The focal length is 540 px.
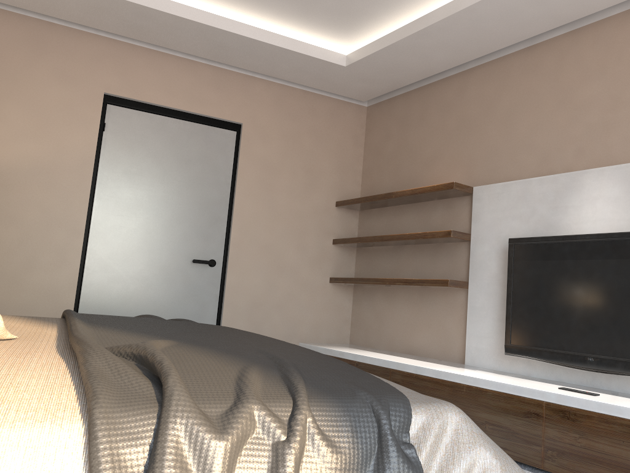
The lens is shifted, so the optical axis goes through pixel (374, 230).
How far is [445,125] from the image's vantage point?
13.4ft

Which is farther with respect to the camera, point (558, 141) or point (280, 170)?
point (280, 170)

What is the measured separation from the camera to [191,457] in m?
0.77

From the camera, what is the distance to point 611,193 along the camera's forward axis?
2953mm

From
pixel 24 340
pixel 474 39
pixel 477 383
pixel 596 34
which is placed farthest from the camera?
pixel 474 39

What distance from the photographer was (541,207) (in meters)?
3.29

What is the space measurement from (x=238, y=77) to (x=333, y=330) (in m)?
2.20

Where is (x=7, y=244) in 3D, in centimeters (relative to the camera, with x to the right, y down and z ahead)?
(-237, 8, 349)

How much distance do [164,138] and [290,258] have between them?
1.32 m

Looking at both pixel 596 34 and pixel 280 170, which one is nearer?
pixel 596 34

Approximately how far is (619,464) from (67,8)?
4.09 meters

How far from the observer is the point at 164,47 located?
398 cm

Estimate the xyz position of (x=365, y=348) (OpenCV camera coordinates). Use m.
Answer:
(-0.08, 0.93, 4.32)

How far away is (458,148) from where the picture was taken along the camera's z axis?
3.95 meters

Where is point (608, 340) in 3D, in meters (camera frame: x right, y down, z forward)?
(1.17, 0.55, 2.71)

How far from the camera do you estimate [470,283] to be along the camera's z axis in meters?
3.64

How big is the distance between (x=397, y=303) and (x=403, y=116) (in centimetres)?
154

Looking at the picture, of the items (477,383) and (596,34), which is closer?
(477,383)

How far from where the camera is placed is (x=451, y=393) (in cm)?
310

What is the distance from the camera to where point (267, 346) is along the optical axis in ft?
4.57

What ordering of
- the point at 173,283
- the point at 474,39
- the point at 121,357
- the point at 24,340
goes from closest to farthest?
1. the point at 121,357
2. the point at 24,340
3. the point at 474,39
4. the point at 173,283

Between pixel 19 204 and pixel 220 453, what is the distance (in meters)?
3.50

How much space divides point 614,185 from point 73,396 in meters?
2.80
